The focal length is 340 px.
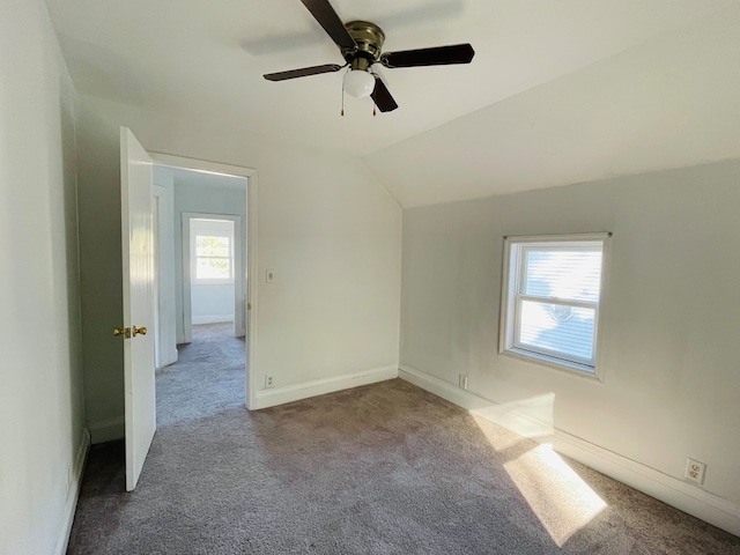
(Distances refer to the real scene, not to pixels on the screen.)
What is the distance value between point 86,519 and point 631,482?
125 inches

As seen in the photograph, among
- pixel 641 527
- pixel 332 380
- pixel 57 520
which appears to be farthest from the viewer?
pixel 332 380

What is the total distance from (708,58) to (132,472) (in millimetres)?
3568

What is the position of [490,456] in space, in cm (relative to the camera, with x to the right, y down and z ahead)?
(87, 129, 248)

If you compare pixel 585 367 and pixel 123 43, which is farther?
pixel 585 367

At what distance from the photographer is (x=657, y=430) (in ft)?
6.89

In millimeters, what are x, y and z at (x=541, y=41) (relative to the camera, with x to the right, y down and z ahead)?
(791, -1089, 1583)

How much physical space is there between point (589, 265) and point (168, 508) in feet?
10.2

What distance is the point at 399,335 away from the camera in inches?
159

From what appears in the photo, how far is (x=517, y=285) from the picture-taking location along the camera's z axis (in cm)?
297

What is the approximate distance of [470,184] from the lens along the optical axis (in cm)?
303

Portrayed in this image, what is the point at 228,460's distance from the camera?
2346mm

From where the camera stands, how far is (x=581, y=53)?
5.46 feet

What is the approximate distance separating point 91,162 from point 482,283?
3.14 meters

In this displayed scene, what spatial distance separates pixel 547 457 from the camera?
97.5 inches

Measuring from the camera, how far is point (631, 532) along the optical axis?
1.80m

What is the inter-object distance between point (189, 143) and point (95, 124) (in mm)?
573

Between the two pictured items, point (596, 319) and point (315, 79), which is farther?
point (596, 319)

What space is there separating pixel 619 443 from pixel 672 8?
2364 millimetres

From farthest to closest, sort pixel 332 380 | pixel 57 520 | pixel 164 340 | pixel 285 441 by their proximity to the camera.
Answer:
pixel 164 340
pixel 332 380
pixel 285 441
pixel 57 520

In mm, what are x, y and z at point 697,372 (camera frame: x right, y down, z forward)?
(1856, 540, 1946)

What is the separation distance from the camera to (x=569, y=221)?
2.49 metres
